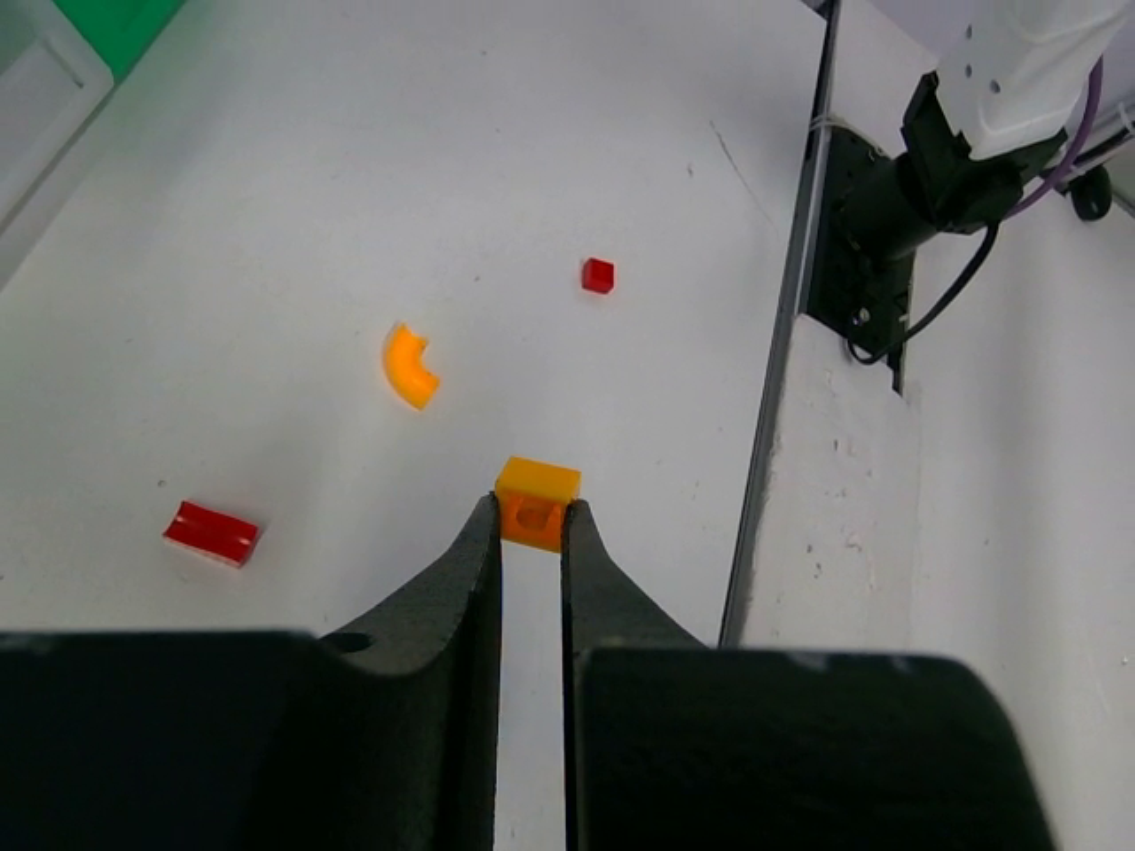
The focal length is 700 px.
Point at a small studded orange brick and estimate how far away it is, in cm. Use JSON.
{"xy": [538, 491], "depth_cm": 13.9}
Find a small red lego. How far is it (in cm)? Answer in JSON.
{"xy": [219, 536], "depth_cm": 27.6}
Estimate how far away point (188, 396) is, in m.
0.298
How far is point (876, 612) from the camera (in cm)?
43.5
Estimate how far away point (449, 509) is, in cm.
33.4
